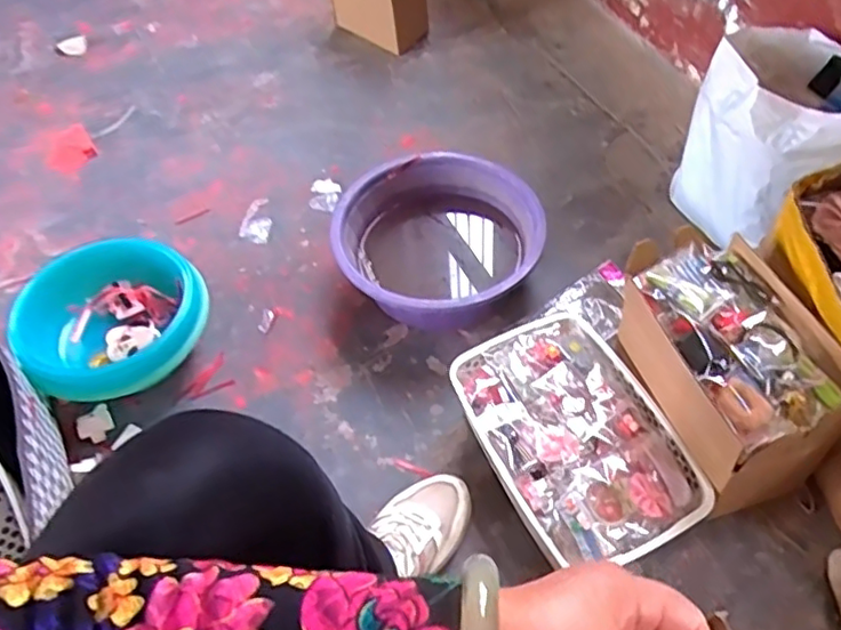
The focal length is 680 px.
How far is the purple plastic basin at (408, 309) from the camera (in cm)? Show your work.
Edge pixels: (328, 236), (546, 236)
Physical size: about 31.2 cm
Size in the image = 546 - 328 = 218 px
Depth = focal length * physical size / size in the image = 680 * 31.2 / 218 = 97.3 cm
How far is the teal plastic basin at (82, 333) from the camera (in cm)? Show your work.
Edge pixels: (7, 317), (209, 317)
Physical size: about 27.1 cm
Size in the image = 209 - 7 = 202 px
Depth = focal length * physical size / size in the image = 680 * 27.1 / 202 = 91.2 cm
